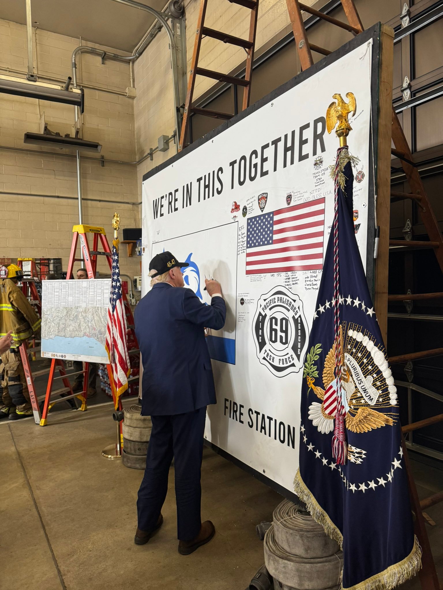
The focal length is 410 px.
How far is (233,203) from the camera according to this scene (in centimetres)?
238

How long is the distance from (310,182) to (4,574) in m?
2.50

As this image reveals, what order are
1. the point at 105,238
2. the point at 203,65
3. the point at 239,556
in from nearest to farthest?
the point at 239,556 → the point at 105,238 → the point at 203,65

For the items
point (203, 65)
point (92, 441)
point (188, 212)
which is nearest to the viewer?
point (188, 212)

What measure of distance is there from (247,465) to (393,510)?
3.67 ft

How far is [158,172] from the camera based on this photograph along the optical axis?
3305 mm

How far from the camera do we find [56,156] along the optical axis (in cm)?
732

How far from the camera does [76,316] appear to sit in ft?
14.5

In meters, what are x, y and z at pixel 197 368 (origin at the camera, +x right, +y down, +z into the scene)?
(-0.13, 0.42, 2.32)

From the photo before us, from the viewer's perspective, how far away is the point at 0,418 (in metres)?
4.73

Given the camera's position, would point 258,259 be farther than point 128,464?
No

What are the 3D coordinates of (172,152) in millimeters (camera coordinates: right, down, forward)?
(-801, -2332, 6691)

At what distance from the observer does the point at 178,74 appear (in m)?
6.29

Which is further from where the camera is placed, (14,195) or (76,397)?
(14,195)

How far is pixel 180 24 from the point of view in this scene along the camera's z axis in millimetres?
6297

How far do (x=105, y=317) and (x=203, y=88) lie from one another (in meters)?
3.59

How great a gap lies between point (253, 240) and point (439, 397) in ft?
5.92

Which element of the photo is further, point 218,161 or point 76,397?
point 76,397

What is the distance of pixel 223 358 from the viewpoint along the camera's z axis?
98.2 inches

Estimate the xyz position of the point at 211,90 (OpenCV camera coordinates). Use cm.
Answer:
(-14, -273, 545)

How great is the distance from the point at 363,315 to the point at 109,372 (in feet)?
9.62

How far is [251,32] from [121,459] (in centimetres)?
353

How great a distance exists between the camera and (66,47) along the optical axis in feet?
23.7
